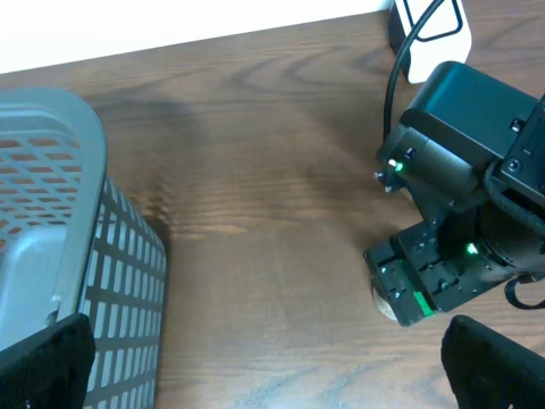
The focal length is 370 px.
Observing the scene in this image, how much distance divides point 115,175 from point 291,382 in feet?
1.267

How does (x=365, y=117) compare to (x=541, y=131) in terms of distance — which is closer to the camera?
(x=541, y=131)

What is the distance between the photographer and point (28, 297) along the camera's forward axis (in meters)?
0.482

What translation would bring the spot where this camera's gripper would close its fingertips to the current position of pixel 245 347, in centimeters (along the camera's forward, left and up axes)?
(36.7, 3.1, -14.5)

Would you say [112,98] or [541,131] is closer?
[541,131]

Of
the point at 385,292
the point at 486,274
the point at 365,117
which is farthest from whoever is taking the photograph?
the point at 365,117

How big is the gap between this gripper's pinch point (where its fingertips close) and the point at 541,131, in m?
0.160

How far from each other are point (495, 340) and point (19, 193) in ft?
1.503

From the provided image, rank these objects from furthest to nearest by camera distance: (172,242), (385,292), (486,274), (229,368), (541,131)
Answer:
(172,242)
(229,368)
(385,292)
(486,274)
(541,131)

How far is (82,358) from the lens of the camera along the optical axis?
9.6 cm

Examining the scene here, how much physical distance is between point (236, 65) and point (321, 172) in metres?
0.237

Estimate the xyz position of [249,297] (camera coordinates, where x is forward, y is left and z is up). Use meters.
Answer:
(0.483, 0.031, -0.121)

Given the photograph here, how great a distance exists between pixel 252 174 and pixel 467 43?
1.159 ft

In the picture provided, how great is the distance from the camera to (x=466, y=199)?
0.195 meters

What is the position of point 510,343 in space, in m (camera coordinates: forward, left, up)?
(0.077, -0.049, -0.029)

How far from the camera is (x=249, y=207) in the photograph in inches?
20.62

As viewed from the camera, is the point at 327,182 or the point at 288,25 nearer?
the point at 327,182

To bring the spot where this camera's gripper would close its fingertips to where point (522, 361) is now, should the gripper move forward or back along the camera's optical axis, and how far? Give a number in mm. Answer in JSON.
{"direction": "back", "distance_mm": 26}

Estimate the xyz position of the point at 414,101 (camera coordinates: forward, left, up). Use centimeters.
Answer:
(18.2, -7.0, 5.0)

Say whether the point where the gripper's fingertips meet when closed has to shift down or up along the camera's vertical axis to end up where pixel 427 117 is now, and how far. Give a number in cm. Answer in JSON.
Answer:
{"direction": "up", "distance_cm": 7.5}

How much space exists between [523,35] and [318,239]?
46.3 cm

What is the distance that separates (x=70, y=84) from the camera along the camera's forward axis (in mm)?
624

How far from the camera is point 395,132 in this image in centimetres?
19.5

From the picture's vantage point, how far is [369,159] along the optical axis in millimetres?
533

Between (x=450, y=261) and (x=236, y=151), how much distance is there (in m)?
0.360

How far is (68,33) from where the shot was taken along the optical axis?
0.591 metres

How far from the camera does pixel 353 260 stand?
0.487 meters
